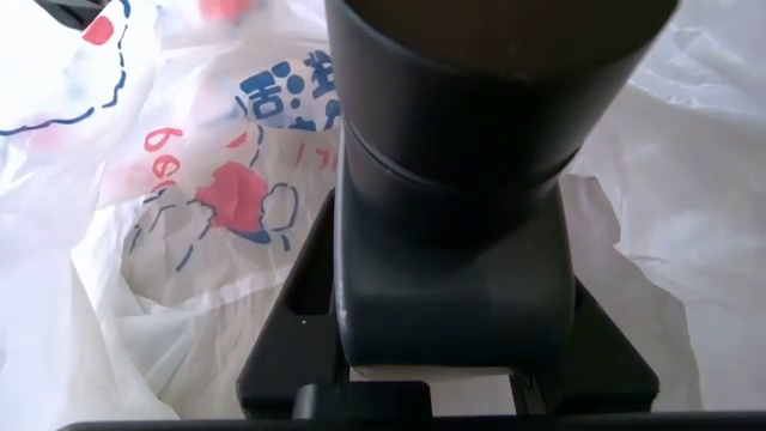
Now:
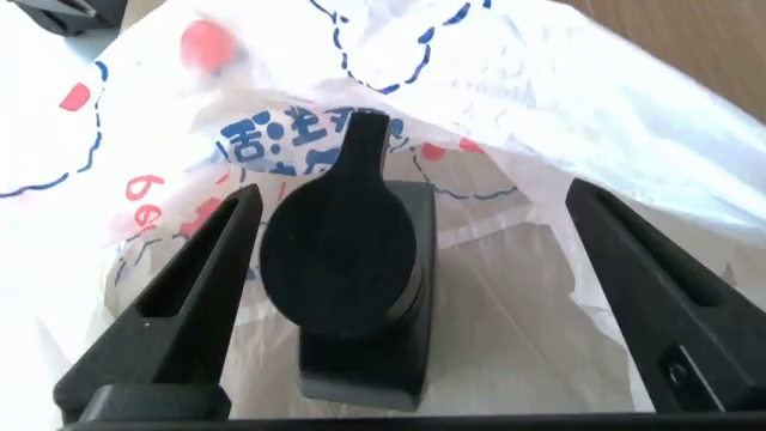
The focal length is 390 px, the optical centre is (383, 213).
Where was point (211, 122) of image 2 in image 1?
[229, 75]
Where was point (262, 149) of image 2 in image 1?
[282, 104]
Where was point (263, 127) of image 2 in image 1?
[283, 81]
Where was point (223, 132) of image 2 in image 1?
[242, 86]
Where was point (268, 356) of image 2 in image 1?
hidden
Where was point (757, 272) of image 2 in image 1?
out of view
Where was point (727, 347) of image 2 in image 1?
on the gripper
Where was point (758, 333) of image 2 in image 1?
on the gripper
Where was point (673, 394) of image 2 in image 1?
on the gripper
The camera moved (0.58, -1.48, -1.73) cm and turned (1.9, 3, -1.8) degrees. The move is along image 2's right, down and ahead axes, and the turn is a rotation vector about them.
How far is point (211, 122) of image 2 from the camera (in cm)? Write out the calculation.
Same point in image 1: (229, 75)
Lens distortion: small
Corrected for the turn = (229, 75) rotated by (-1.9, -3, 1.8) degrees = (211, 81)
Parallax in y = 81 − 122 = -41 px
Pixels from centre = 81 − 213 = -132 px
Depth = (focal length × move down − pixels from centre × move ahead) ÷ parallax = (390 × (-1.48) − (-132) × (-1.73)) ÷ (-41) = (-577.2 − 228.36) ÷ (-41) = -805.56 ÷ (-41) = 19.6 cm
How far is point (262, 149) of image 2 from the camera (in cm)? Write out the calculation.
Same point in image 1: (282, 104)
Lens distortion: small
Corrected for the turn = (282, 104) rotated by (-1.9, -3, 1.8) degrees = (264, 113)
Parallax in y = 113 − 149 = -36 px
Pixels from centre = 113 − 213 = -100 px
Depth = (focal length × move down − pixels from centre × move ahead) ÷ parallax = (390 × (-1.48) − (-100) × (-1.73)) ÷ (-36) = (-577.2 − 173) ÷ (-36) = -750.2 ÷ (-36) = 20.8 cm
